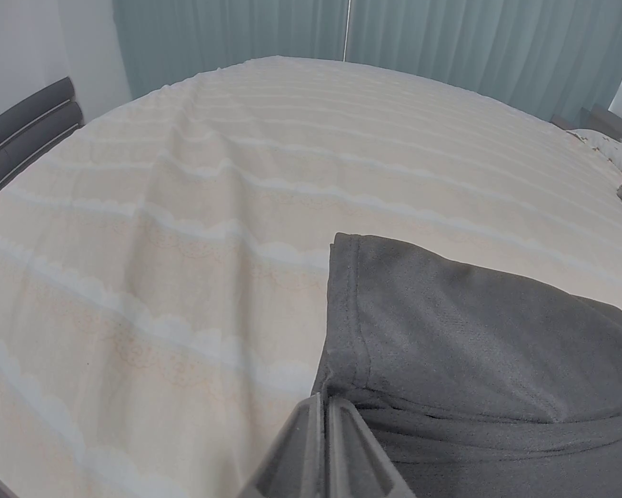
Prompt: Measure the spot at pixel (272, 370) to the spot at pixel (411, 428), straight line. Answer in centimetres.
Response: 6.9 cm.

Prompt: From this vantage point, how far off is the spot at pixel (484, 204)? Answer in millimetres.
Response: 221 mm.

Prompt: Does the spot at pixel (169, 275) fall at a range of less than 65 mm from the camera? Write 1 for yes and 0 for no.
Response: 0

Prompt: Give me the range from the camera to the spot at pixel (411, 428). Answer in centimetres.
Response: 8.8 cm.

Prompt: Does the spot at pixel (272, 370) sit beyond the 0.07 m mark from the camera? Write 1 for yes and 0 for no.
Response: 1

